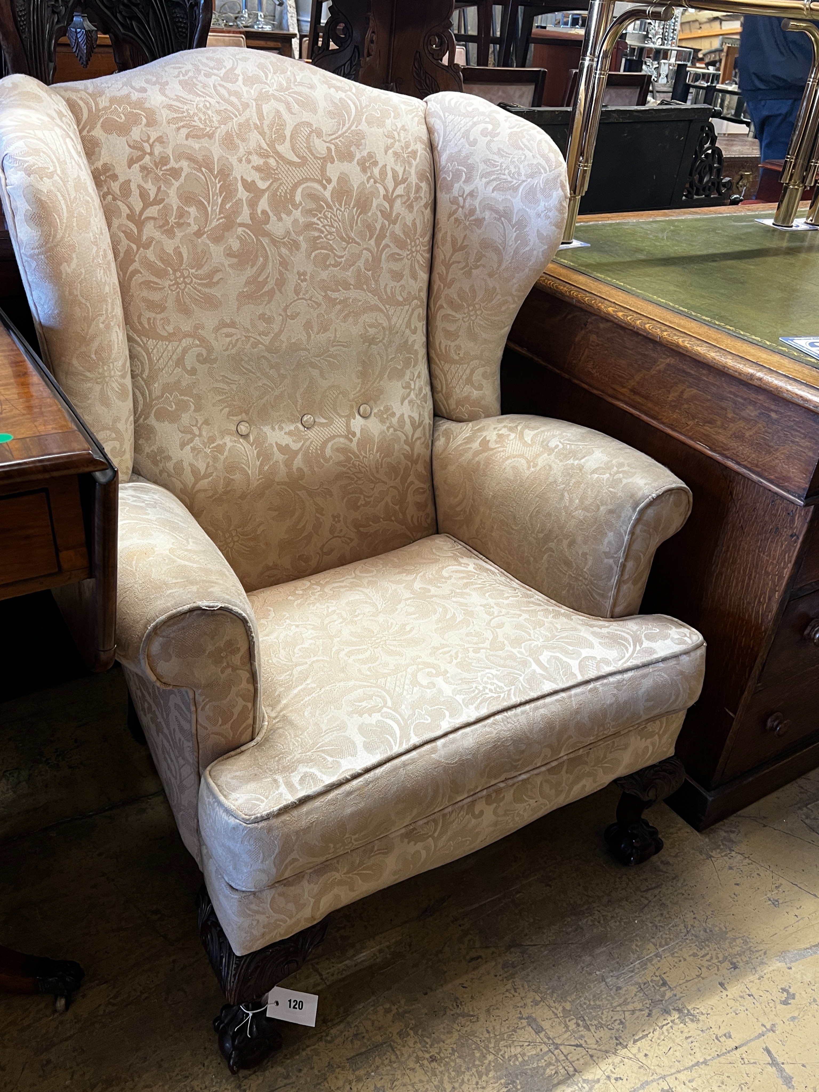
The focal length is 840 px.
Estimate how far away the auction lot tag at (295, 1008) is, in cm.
109.2
